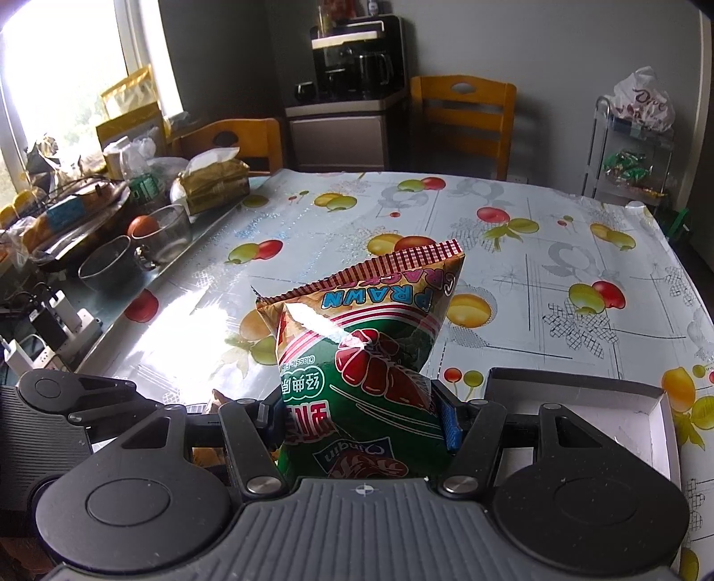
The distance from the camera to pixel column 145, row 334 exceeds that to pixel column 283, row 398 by 285 millimetres.
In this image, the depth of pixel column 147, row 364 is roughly 360 millimetres.
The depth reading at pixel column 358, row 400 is 102 millimetres.
